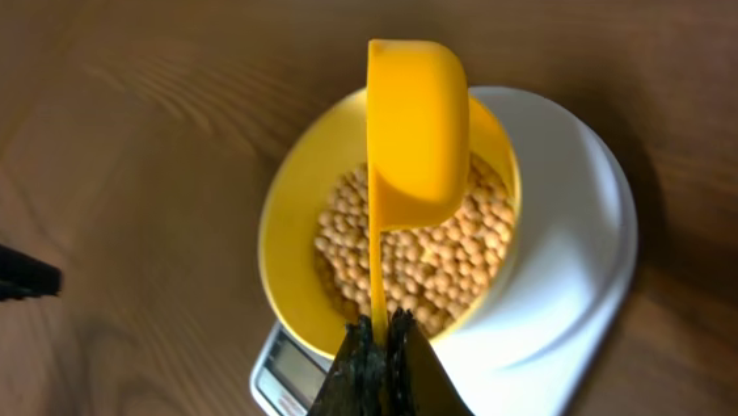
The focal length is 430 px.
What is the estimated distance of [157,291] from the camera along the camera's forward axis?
0.360 meters

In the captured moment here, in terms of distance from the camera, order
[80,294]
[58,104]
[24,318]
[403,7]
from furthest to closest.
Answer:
[58,104], [24,318], [80,294], [403,7]

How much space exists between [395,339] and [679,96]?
0.673 feet

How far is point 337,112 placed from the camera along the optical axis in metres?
0.201

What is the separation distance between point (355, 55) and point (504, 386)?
0.846ft

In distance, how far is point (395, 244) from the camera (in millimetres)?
198

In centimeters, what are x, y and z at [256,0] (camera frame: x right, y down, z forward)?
(-11.8, -21.7, 44.3)

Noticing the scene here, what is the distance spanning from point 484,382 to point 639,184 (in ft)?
0.389

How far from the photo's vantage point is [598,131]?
0.218 meters

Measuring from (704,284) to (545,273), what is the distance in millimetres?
69

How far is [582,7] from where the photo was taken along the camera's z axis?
0.247 meters

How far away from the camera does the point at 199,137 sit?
0.408 metres

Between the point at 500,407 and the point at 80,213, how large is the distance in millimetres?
492

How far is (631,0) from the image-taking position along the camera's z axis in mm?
233

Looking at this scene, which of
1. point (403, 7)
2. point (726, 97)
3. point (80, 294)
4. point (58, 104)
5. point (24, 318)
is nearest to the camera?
point (726, 97)

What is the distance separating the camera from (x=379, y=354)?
3.31 inches

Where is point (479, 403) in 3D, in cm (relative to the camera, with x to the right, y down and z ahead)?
(4.8, 8.4, 18.3)

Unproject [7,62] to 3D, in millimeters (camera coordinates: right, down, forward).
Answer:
(-567, -228, 664)

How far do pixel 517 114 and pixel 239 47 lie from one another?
0.326 meters

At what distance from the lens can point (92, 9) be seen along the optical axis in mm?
708

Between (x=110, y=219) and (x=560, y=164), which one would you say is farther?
(x=110, y=219)

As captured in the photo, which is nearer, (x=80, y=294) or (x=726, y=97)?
(x=726, y=97)

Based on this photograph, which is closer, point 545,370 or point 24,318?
point 545,370
